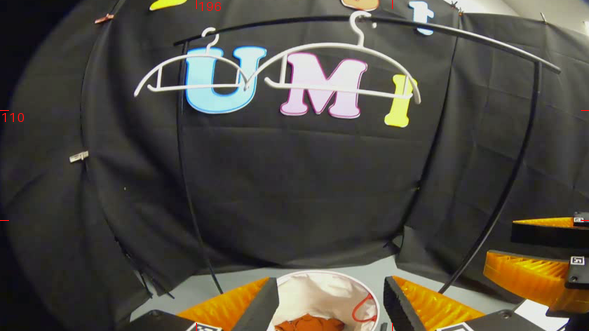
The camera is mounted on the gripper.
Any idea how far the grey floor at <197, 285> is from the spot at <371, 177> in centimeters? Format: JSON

{"result_cm": 131.1}

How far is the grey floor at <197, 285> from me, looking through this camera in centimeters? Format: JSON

{"result_cm": 114.4}

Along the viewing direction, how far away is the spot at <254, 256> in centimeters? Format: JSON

{"result_cm": 122.6}

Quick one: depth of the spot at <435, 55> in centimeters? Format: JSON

{"result_cm": 82.7}

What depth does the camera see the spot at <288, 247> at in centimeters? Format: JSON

{"result_cm": 122.6}

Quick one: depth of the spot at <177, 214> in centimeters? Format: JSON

{"result_cm": 102.2}

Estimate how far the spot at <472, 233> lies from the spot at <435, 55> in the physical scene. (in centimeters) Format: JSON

{"result_cm": 110.7}

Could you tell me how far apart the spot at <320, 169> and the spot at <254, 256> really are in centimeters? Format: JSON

{"result_cm": 72.1}

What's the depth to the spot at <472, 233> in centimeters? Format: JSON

{"result_cm": 88.3}

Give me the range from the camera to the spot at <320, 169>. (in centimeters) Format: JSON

{"result_cm": 103.3}

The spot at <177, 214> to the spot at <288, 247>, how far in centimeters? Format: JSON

{"result_cm": 66.0}

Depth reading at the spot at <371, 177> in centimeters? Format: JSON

{"result_cm": 110.5}

